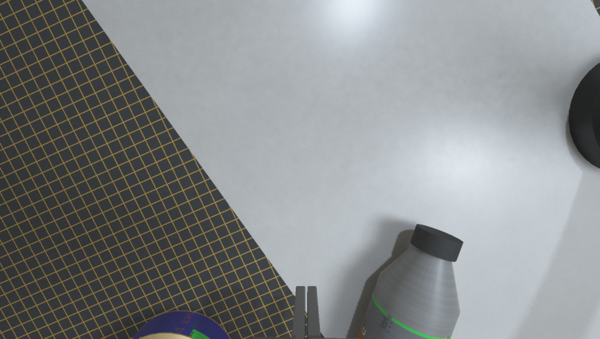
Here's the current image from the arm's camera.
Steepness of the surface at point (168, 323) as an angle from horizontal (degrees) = 90
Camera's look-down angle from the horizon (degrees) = 85
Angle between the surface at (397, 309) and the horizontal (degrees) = 44
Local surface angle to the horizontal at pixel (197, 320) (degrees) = 90
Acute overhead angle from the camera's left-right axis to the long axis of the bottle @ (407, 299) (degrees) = 73
